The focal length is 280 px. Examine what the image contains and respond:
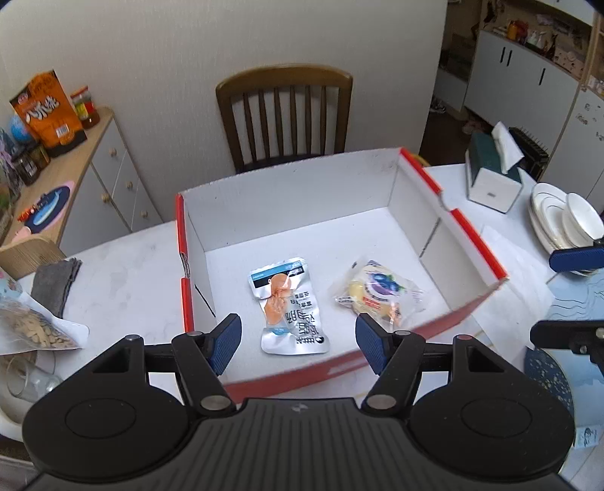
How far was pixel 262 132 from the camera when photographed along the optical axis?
0.98 m

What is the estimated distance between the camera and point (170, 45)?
62.5cm

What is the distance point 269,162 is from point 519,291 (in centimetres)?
94.2

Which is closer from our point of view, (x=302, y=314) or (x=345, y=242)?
(x=302, y=314)

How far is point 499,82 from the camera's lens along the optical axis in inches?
59.43

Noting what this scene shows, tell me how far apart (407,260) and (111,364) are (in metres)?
0.35

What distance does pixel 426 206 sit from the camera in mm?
309

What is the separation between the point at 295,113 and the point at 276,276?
814 millimetres

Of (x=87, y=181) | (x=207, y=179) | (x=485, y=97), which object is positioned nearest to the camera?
(x=87, y=181)

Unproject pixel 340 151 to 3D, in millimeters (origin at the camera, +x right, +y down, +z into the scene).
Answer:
(161, -384, 1028)

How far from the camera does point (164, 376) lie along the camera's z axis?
0.879ft

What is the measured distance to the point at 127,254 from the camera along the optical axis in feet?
1.22

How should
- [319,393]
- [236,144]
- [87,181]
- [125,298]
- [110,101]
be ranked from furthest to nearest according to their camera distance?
1. [236,144]
2. [110,101]
3. [87,181]
4. [125,298]
5. [319,393]

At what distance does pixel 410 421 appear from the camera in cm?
4.9

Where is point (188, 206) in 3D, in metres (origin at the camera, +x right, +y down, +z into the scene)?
(-0.125, -0.051, 0.301)

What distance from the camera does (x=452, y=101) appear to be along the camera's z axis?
2.14m

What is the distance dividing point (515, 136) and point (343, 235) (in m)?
2.10

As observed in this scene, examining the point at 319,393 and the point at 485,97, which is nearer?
the point at 319,393

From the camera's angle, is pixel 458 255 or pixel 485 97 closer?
pixel 458 255

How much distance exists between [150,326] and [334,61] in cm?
98.4

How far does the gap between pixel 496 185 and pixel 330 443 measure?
0.48 meters

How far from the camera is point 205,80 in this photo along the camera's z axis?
76.3 cm

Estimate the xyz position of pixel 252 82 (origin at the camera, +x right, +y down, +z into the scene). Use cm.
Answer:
(-14.9, -55.2, 80.0)
